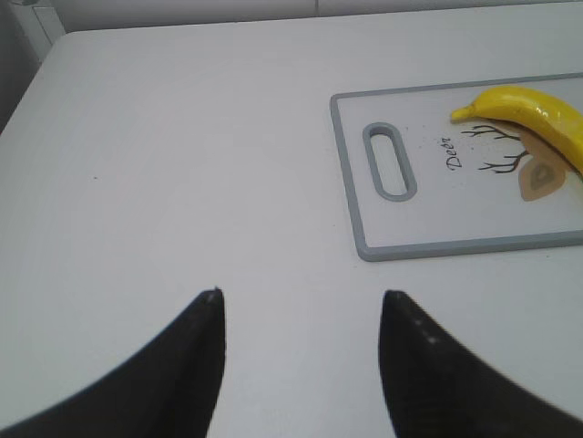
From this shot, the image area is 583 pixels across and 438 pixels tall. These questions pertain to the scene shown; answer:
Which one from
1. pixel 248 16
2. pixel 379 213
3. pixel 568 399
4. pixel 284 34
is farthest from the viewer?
pixel 248 16

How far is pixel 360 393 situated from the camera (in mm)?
322

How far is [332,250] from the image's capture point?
40.0 cm

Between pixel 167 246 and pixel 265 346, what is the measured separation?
13.4 cm

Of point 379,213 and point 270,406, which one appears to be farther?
point 379,213

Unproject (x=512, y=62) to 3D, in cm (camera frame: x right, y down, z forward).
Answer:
(27.1, -17.8, 56.0)

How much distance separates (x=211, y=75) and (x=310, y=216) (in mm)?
266

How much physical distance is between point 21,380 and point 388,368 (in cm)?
33.8

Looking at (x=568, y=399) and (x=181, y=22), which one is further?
(x=181, y=22)

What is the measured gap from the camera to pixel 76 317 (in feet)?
1.22

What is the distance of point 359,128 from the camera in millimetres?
493

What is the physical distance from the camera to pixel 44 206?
1.478 feet

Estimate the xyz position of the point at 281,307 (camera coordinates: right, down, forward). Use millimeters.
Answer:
(-11, 83, 367)

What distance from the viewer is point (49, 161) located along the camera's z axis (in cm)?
49.1

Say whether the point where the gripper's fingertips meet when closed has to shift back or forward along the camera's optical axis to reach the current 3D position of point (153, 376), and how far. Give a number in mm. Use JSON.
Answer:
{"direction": "back", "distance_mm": 43}

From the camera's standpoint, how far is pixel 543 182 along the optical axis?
0.43m

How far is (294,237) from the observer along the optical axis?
0.41m

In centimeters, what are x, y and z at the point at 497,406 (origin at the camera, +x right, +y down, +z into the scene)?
(3.1, 3.0, 6.8)

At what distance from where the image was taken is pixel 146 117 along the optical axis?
53.1 centimetres

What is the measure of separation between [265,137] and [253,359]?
249mm

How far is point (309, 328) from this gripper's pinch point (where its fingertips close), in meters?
0.24

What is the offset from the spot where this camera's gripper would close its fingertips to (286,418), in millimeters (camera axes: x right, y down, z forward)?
(-7, 116, 194)

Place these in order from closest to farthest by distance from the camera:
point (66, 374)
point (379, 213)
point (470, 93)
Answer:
point (66, 374) → point (379, 213) → point (470, 93)

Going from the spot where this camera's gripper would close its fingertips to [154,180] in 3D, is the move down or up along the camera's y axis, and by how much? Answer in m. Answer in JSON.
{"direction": "up", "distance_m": 0.059}

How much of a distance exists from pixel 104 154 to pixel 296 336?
0.982 ft

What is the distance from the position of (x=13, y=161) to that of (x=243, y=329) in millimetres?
334
